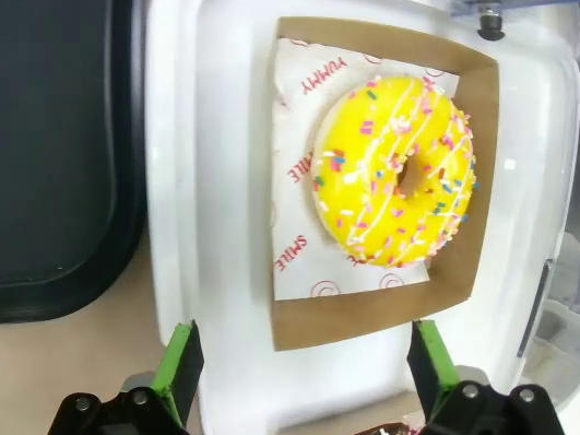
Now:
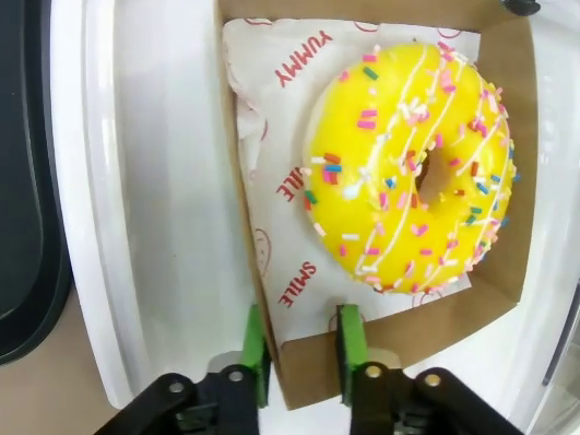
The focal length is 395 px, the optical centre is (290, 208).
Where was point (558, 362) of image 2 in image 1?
[530, 336]
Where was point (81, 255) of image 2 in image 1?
[160, 206]
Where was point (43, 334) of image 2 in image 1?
[107, 280]
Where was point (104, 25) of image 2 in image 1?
[190, 33]
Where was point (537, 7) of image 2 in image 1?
[502, 35]
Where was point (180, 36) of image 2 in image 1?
[238, 46]
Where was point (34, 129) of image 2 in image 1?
[115, 109]
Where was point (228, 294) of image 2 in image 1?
[261, 250]
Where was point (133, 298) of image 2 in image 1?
[195, 244]
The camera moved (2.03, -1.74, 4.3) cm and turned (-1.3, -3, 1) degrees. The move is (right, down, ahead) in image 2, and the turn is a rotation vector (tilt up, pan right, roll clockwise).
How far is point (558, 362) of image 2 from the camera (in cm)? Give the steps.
In image 1: (530, 336)
Lens distortion: too large to triangulate
Depth ≈ 24.6 cm
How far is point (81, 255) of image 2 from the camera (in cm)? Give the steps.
In image 1: (160, 206)
Lens distortion: too large to triangulate
Depth ≈ 10.7 cm
